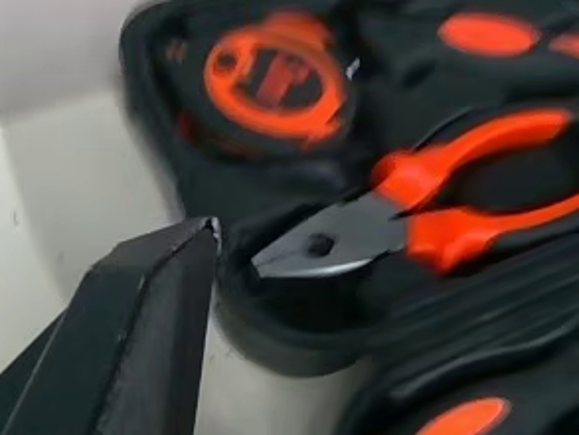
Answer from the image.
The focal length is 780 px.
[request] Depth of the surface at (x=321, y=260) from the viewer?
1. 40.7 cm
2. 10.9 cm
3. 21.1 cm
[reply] 3
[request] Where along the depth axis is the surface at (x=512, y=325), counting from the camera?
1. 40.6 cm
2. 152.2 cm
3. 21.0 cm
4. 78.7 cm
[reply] 3
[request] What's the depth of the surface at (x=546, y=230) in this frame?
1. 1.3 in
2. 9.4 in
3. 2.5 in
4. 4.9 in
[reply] 2
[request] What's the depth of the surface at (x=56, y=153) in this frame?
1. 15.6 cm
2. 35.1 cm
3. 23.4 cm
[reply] 3
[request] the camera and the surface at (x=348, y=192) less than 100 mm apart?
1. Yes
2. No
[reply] 2
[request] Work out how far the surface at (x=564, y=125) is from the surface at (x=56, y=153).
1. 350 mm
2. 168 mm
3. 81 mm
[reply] 2
